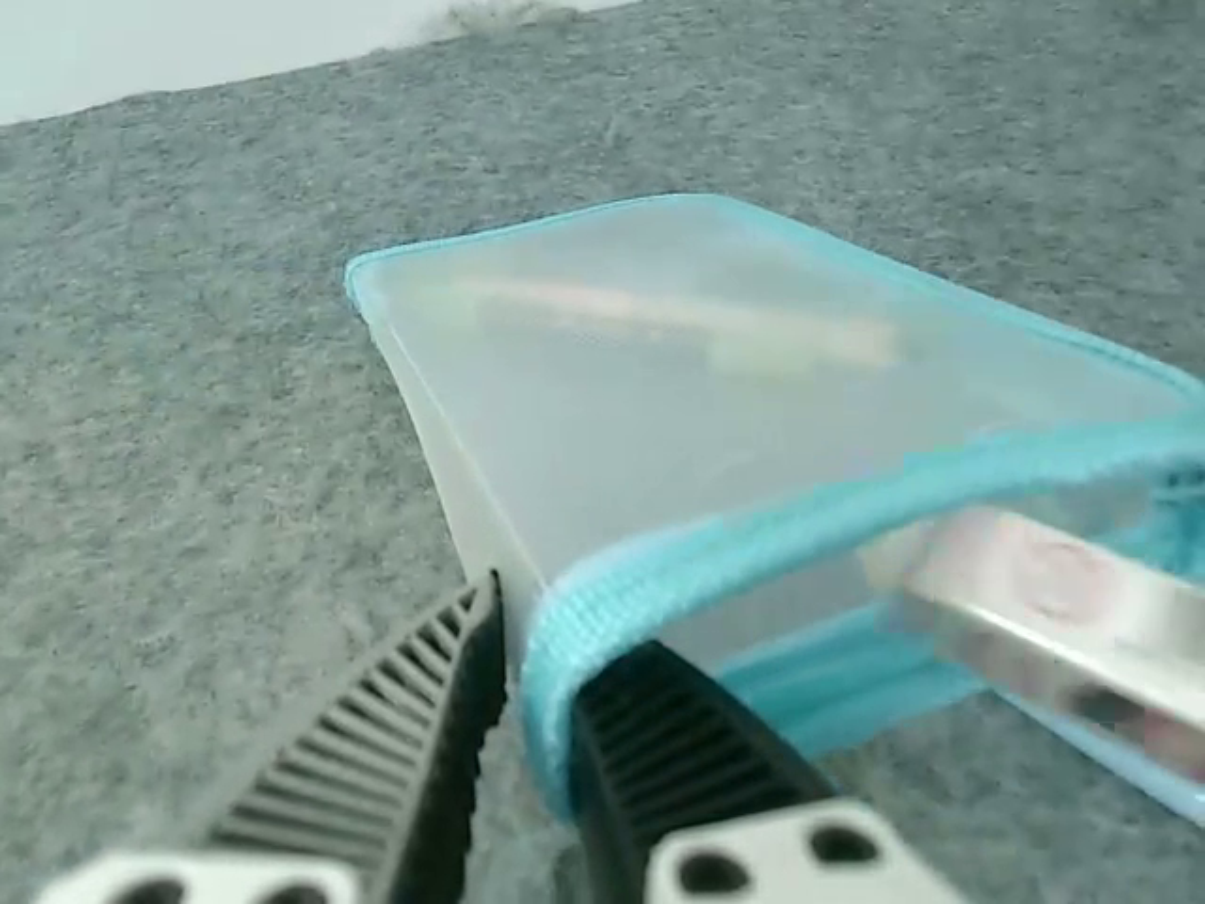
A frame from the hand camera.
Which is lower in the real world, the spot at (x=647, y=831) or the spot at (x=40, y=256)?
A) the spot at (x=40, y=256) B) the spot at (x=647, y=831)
A
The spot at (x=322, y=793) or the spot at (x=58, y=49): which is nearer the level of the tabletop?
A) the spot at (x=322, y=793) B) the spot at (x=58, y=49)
B
